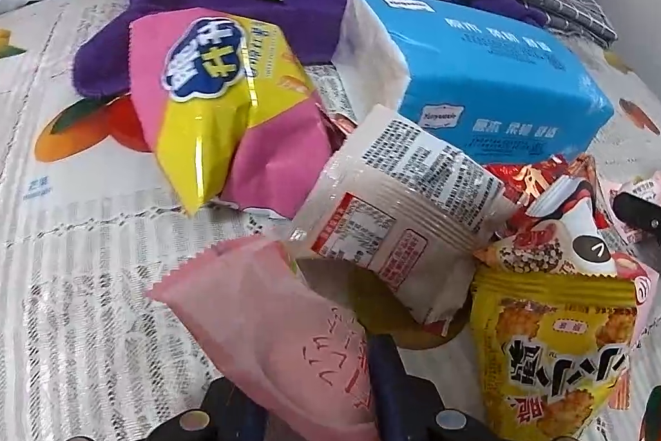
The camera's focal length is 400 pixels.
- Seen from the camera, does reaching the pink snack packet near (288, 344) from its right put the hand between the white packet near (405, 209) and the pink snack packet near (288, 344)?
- Yes.
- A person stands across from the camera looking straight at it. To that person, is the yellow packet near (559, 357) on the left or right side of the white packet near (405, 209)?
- Left.
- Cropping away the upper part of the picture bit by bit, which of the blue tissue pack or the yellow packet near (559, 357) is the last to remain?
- The yellow packet.
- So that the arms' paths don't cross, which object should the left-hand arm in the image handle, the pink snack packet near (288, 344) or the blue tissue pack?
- The pink snack packet.
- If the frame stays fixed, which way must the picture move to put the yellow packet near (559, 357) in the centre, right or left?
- Left.
